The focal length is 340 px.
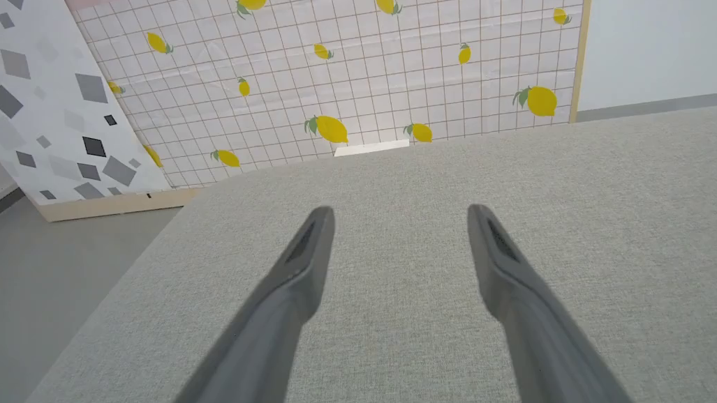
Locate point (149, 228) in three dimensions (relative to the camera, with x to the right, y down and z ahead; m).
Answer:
(-0.680, 0.087, 1.158)

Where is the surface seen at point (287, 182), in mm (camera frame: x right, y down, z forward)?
(-90, -26, 447)

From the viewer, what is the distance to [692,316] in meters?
0.187

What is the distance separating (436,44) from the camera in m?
0.828

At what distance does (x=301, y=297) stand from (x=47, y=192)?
1.595 meters

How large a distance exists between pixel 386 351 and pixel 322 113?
822 mm

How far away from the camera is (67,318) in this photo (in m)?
0.900

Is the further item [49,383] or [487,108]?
[487,108]

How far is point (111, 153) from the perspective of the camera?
111.3 centimetres

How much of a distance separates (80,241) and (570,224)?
56.96 inches

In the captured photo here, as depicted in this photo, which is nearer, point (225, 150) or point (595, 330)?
point (595, 330)

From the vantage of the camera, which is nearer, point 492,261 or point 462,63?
point 492,261

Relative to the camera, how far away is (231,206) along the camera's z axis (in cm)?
43.1

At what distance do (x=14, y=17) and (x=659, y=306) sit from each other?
54.40 inches

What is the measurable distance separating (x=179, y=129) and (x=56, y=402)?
2.966ft

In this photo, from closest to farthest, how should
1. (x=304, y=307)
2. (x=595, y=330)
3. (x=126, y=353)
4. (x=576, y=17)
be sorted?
1. (x=304, y=307)
2. (x=595, y=330)
3. (x=126, y=353)
4. (x=576, y=17)

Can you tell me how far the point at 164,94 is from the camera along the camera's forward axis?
0.974 metres

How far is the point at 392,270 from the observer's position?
27.5 cm

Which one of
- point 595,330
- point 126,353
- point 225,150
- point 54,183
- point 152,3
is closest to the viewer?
point 595,330

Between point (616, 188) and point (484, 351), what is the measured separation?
208 mm

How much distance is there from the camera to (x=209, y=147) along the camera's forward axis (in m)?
1.060

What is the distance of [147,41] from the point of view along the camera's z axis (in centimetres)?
89.1

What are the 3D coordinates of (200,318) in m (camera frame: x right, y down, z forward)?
(-0.128, 0.095, 0.288)
